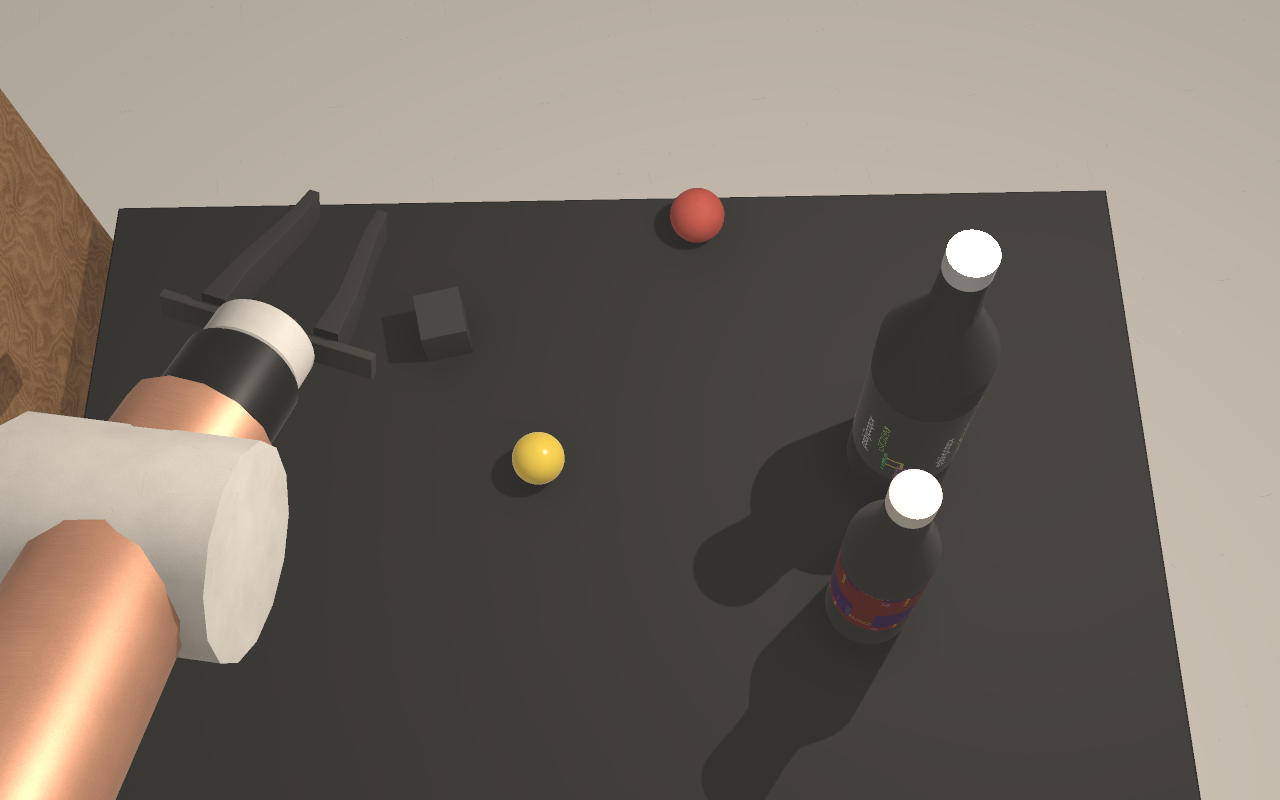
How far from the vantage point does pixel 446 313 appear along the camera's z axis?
1.066 m

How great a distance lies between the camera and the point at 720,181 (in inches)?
87.24

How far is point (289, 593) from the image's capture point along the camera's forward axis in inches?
40.24

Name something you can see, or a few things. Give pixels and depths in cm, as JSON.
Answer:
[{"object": "ball", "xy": [538, 458], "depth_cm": 101.8}]

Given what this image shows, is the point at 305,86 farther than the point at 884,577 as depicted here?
Yes

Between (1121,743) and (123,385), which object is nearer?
(1121,743)

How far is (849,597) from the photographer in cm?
92.1

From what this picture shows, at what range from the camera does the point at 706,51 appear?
231.5 centimetres

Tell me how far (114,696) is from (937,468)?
59.3 cm

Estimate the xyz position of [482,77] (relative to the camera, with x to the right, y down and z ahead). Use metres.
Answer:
(-0.257, -0.527, 2.308)

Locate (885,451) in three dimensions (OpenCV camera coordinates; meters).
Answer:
(0.168, 0.035, 0.965)

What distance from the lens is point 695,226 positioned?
1095 millimetres

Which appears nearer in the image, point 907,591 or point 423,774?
point 907,591

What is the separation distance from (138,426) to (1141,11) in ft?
6.770

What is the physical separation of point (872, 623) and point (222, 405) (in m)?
0.460

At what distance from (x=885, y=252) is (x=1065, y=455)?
21.2 cm

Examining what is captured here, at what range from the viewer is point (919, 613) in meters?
1.003

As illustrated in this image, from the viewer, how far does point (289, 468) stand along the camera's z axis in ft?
3.480
